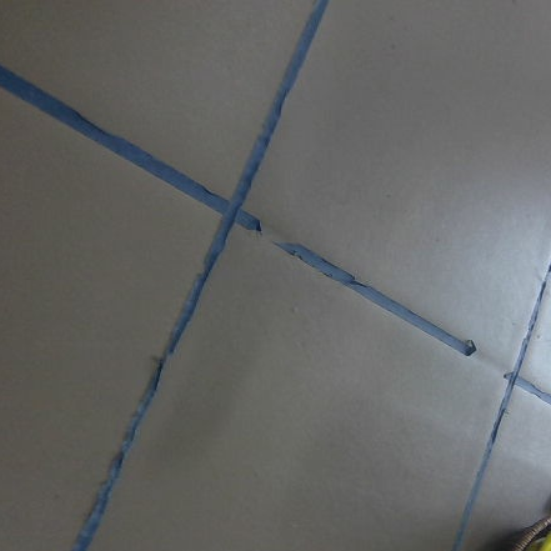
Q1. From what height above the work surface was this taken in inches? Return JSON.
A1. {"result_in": 13.7}

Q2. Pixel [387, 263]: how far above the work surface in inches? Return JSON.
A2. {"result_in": 0.0}

